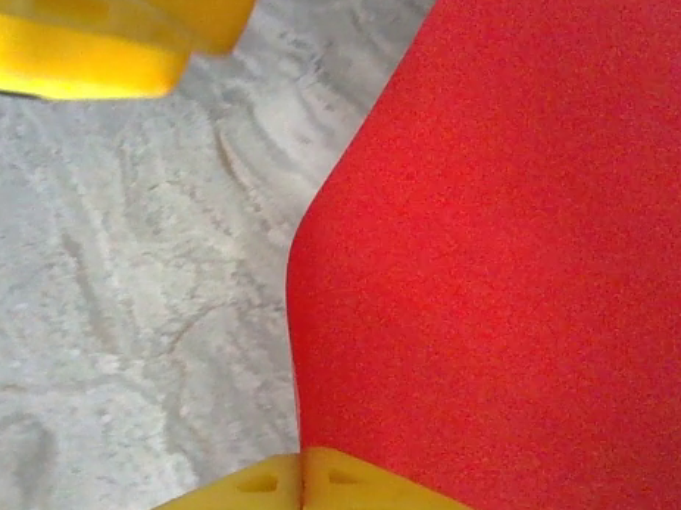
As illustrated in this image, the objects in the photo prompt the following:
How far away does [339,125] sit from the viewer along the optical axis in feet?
0.542

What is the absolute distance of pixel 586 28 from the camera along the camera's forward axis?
0.145 metres

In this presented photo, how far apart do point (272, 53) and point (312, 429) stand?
0.116m

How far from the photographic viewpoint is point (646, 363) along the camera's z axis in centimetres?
11.6

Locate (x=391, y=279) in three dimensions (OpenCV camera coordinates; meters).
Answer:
(0.012, 0.006, 0.136)

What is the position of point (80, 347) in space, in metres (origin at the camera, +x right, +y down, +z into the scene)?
(-0.076, 0.027, 0.161)

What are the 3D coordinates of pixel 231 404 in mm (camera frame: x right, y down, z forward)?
(-28, 38, 144)

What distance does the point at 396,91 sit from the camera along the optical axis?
0.155 m

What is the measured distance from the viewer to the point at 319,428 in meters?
0.133

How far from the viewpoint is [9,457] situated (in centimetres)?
15.5

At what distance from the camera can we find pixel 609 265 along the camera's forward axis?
0.405 feet

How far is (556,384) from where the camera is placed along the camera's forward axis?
118 mm

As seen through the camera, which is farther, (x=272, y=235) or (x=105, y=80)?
(x=272, y=235)

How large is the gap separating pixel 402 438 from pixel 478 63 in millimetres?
94

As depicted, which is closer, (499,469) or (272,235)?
(499,469)

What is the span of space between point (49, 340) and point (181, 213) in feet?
0.180

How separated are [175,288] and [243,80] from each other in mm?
70

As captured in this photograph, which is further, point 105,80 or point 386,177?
point 386,177

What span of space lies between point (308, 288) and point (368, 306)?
0.018 metres

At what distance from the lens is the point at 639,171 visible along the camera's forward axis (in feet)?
0.423

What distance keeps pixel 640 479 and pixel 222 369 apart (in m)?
0.095
